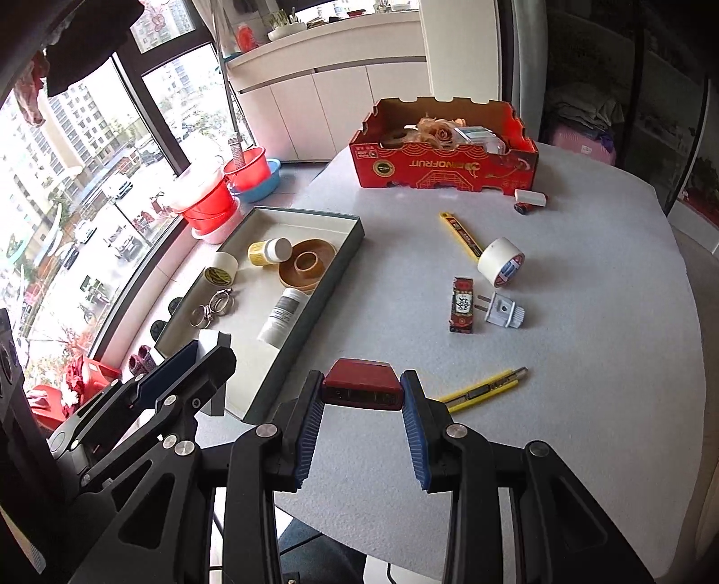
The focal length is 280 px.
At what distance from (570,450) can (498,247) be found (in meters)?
0.227

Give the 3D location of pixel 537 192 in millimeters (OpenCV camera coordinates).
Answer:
(293, -194, 369)

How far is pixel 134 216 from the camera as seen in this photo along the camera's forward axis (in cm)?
107.8

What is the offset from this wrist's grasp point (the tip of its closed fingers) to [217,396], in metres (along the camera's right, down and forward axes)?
(-0.086, 0.016, 0.012)

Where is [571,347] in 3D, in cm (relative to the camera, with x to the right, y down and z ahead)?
(23.0, 4.4, 24.0)

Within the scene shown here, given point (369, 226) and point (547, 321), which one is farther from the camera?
point (369, 226)

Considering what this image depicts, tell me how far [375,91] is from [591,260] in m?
1.139

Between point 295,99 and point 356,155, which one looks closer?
point 356,155

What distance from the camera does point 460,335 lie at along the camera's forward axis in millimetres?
278

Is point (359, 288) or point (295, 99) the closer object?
point (359, 288)

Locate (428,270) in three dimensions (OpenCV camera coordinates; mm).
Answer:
(80, -45, 330)

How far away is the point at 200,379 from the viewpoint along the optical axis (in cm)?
11.5

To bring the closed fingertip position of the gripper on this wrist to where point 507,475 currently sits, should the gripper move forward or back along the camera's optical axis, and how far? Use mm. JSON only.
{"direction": "back", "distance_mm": 68}

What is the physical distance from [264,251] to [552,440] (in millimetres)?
397

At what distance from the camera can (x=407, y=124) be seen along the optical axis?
517 millimetres

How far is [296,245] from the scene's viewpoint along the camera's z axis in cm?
37.0

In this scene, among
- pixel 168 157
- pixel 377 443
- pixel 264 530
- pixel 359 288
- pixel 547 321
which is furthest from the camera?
pixel 168 157

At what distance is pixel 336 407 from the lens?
0.266 meters

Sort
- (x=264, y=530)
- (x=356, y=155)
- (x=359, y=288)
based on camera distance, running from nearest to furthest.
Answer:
(x=264, y=530), (x=359, y=288), (x=356, y=155)

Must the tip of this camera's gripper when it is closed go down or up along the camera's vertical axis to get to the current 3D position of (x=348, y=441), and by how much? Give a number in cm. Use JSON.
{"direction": "down", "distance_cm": 9.3}

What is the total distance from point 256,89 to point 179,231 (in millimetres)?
918

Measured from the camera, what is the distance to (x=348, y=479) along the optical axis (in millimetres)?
226

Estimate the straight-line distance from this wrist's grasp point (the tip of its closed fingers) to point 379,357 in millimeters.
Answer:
158

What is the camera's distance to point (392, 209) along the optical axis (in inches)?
15.76

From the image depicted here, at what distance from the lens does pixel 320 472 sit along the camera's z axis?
233 millimetres

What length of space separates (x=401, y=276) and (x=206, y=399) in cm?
26.5

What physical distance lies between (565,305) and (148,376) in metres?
0.391
